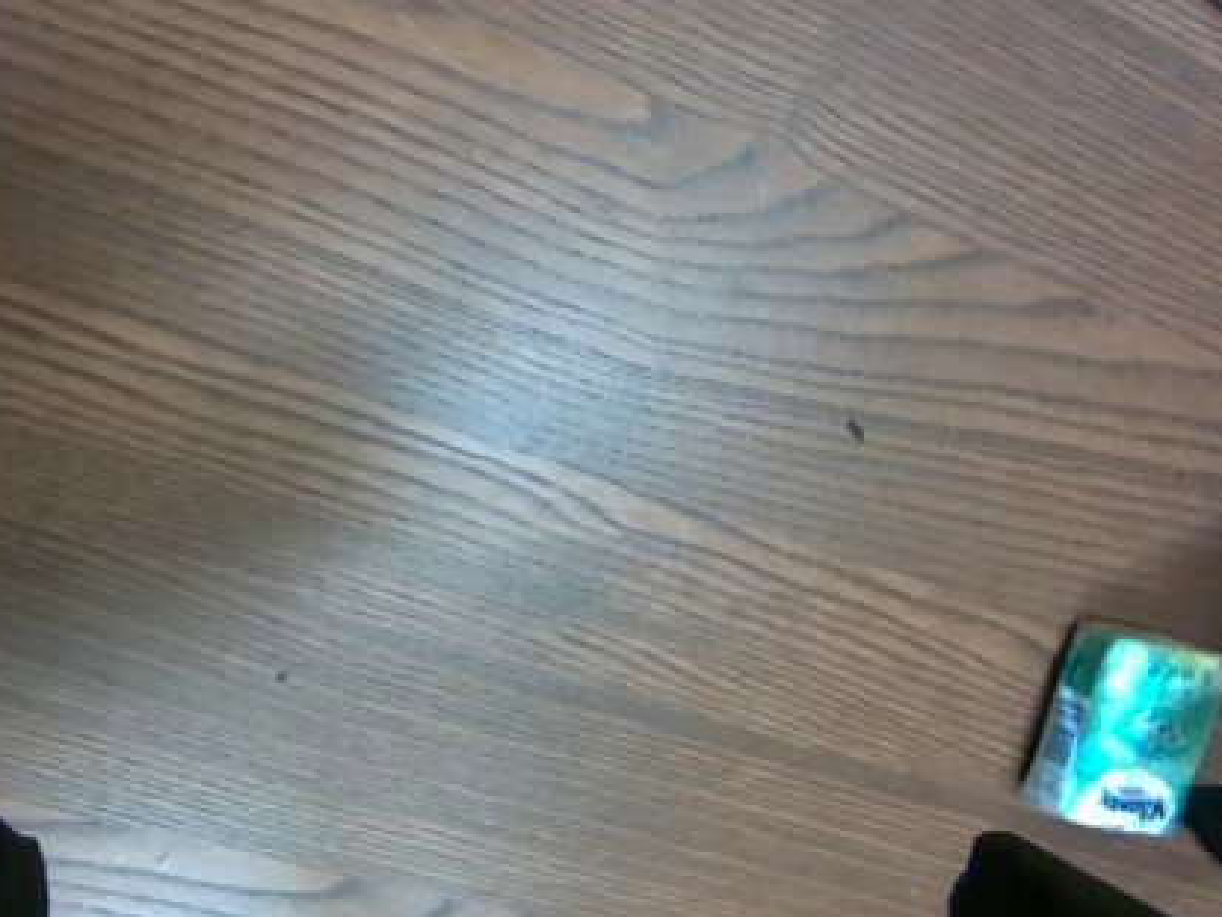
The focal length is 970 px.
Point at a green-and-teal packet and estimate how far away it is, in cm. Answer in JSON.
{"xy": [1140, 693], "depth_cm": 35.5}
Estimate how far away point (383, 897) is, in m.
0.345
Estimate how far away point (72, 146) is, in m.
0.281
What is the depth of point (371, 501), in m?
0.317
